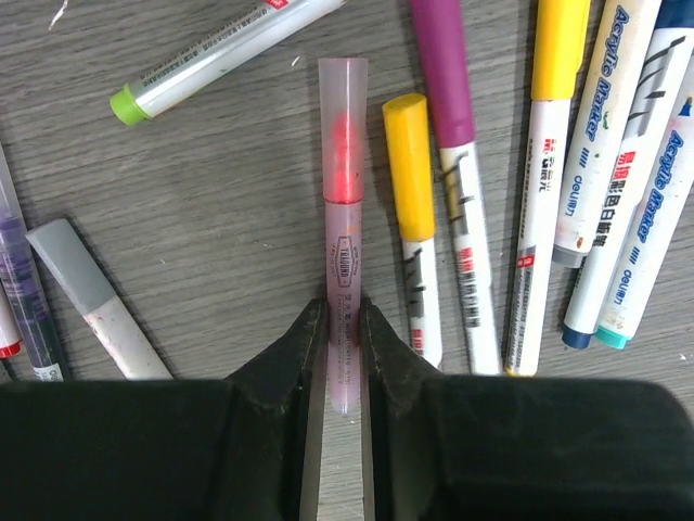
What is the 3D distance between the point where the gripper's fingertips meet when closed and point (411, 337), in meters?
0.03

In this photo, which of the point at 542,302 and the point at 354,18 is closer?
the point at 354,18

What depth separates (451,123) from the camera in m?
0.12

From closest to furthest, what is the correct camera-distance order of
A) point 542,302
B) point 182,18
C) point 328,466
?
1. point 182,18
2. point 542,302
3. point 328,466

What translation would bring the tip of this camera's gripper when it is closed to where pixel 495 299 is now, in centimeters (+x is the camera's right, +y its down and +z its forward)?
(5.5, -0.4, 0.1)

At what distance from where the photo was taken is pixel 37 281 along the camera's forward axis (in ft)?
0.46

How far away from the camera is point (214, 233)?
0.14 metres

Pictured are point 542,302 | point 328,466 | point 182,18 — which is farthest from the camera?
point 328,466

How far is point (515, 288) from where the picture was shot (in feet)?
0.47

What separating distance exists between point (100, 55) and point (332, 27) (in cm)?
6.6

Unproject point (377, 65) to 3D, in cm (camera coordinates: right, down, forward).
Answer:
(0.9, -5.6, 12.0)

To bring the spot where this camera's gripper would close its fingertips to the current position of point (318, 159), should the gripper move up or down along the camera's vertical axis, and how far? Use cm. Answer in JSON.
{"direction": "up", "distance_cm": 4.8}

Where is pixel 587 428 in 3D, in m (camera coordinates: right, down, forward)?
(0.019, 0.013, 0.033)

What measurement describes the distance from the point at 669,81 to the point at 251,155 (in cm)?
11.9

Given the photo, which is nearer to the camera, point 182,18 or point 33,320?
point 182,18

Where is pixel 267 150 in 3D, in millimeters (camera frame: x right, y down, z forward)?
(-24, -34, 129)

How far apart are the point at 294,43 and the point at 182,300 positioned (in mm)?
91

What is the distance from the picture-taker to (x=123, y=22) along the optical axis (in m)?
0.12

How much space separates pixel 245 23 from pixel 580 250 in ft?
0.38

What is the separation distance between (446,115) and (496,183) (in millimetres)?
31

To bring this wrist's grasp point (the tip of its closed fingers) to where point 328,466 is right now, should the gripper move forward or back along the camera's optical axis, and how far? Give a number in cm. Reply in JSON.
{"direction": "forward", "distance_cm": 3.3}

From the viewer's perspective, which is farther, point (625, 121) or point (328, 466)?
point (328, 466)

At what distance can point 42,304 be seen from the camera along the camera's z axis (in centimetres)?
14.3

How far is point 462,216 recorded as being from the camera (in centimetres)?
13.0

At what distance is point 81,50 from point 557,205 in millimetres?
144

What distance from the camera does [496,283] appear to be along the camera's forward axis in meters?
0.15

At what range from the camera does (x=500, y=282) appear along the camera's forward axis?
148 mm
